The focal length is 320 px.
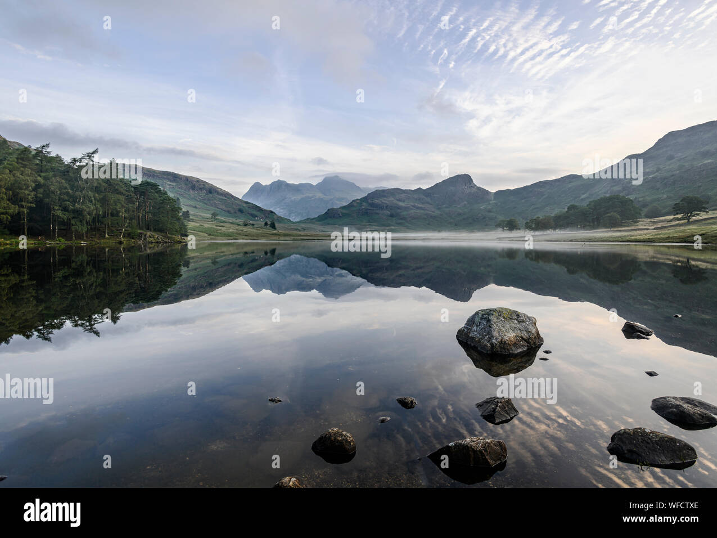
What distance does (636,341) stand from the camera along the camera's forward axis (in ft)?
66.2

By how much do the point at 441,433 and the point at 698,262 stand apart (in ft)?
257

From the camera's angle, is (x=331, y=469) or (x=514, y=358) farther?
(x=514, y=358)

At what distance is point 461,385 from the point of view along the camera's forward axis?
14.3 meters

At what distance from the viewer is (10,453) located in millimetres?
9428

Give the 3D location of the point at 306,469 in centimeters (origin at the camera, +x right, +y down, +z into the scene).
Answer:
(-140, 545, 874)

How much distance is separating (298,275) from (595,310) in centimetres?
4009

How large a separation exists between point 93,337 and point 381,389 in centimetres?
1871

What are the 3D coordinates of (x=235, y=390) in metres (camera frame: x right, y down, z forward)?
(-5.17, 5.12, 13.54)

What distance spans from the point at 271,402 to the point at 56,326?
64.8ft

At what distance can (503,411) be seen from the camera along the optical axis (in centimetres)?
1170

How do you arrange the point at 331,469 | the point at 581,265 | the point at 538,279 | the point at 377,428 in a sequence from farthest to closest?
the point at 581,265
the point at 538,279
the point at 377,428
the point at 331,469

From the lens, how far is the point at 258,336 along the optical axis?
2113 centimetres

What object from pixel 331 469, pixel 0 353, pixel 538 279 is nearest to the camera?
pixel 331 469

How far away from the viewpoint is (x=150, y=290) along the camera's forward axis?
119ft

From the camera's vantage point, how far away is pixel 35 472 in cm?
854

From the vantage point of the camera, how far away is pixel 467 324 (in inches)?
821

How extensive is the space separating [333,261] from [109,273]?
42817 millimetres

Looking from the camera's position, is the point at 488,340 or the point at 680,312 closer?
the point at 488,340

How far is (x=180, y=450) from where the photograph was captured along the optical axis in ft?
31.1

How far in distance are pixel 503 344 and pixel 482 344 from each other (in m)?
1.14

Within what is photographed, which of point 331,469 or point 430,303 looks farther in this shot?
point 430,303

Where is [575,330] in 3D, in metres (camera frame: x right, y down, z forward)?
(15.47, 4.38, 22.86)
